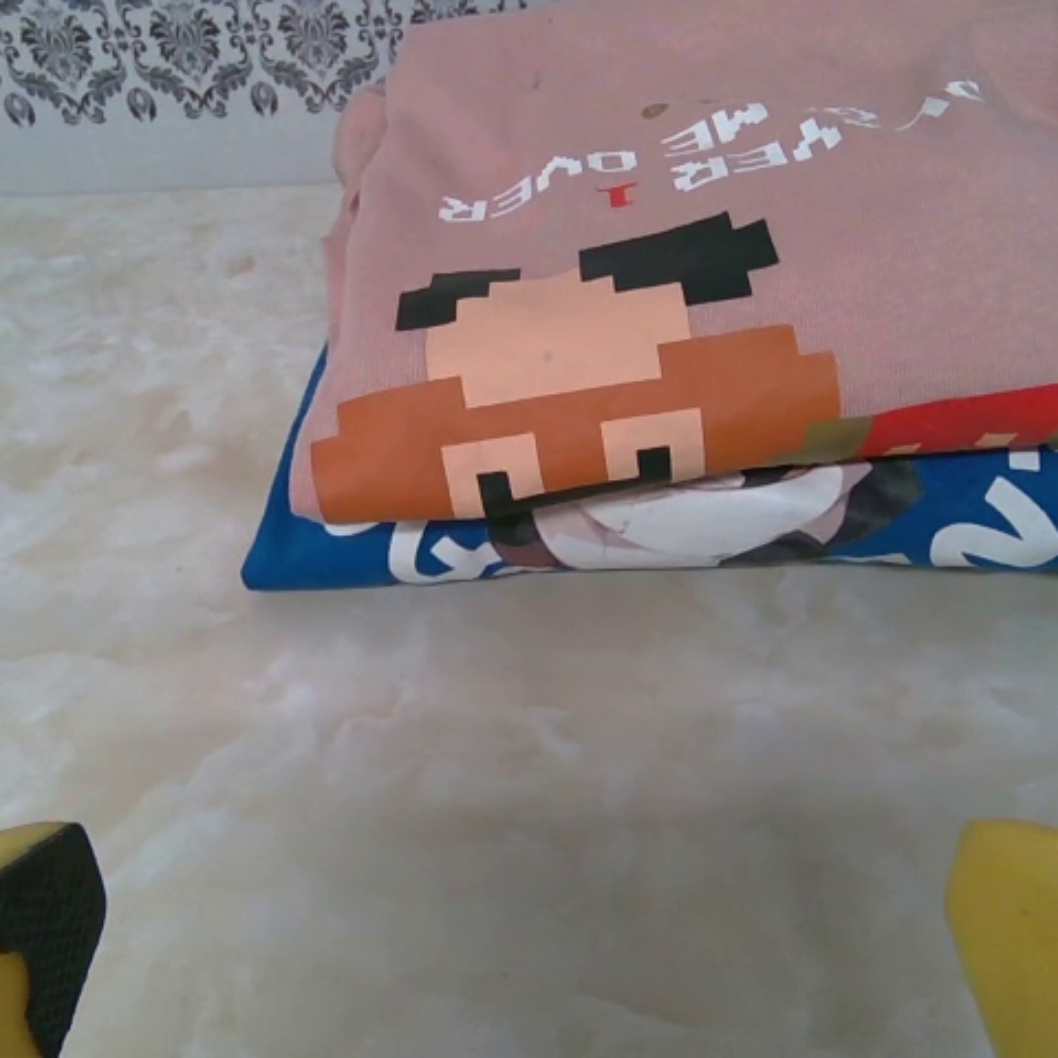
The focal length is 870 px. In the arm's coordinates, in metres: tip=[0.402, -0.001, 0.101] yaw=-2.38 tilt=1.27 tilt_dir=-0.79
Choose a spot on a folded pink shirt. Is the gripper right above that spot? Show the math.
Folded pink shirt: at (763, 221)
Spot straight below the gripper: below the image
Error right in the image: about 0.054 m
Error up in the image: about 0.143 m
Image right, in the arm's axes = (cos(yaw), sin(yaw)) = (cos(-2.38), sin(-2.38)) = (-0.724, -0.690)
Image up, in the arm's axes = (-sin(yaw), cos(yaw)) = (0.690, -0.724)
Move = error right * image right + error up * image up = 0.054 * (-0.724, -0.690) + 0.143 * (0.690, -0.724) = (0.060, -0.141) m
Target = tip + move = (0.402, -0.001) + (0.060, -0.141) = (0.462, -0.142) m
Length of the move = sqrt(0.060^2 + (-0.141)^2) = 0.153 m
Lined up (within 0.02 m)? 0.153 >= 0.02, so no
